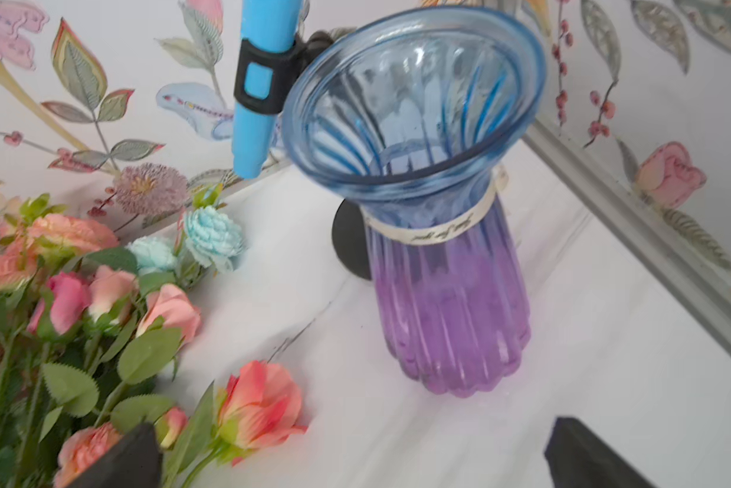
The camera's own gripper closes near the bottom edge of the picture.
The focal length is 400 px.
To line the gripper up with the blue-purple vase located at (x=437, y=230), it needs to move 35 millimetres to the right.
To be level with the blue-purple vase located at (x=437, y=230), the gripper must still advance 86 millimetres.
